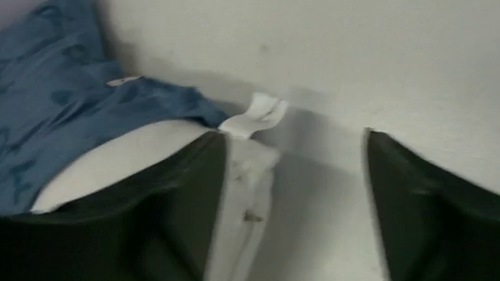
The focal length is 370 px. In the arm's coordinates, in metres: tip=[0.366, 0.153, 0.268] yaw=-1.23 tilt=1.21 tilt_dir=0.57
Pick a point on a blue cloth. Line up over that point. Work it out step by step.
Blue cloth: at (58, 106)
Going straight down, the gripper lands at: (428, 171)
Gap right in the image ≈ -0.390 m
Gap up in the image ≈ 0.080 m
Image right, in the arm's axes = (cos(yaw), sin(yaw)) = (cos(-1.23), sin(-1.23)) = (0.334, -0.942)
Image up, in the arm's axes = (-sin(yaw), cos(yaw)) = (0.942, 0.334)
Move = gap right × image right + gap up × image up = -0.390 × (0.334, -0.942) + 0.080 × (0.942, 0.334) = (-0.055, 0.394) m
Target = tip + move = (0.366, 0.153) + (-0.055, 0.394) = (0.311, 0.547) m
Distance to move = √((-0.055)² + 0.394²) = 0.398 m
Lined up before moving (within 0.02 m)? 0.398 ≥ 0.02, so no
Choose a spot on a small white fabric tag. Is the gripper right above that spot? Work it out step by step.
Small white fabric tag: at (266, 112)
Going straight down, the gripper lands at: (428, 171)
Gap right in the image ≈ -0.156 m
Gap up in the image ≈ 0.066 m
Image right, in the arm's axes = (cos(yaw), sin(yaw)) = (cos(-1.23), sin(-1.23)) = (0.334, -0.942)
Image up, in the arm's axes = (-sin(yaw), cos(yaw)) = (0.942, 0.334)
Move = gap right × image right + gap up × image up = -0.156 × (0.334, -0.942) + 0.066 × (0.942, 0.334) = (0.010, 0.169) m
Target = tip + move = (0.366, 0.153) + (0.010, 0.169) = (0.376, 0.322) m
Distance to move = √(0.010² + 0.169²) = 0.169 m
Lined up (within 0.02 m)? 0.169 ≥ 0.02, so no
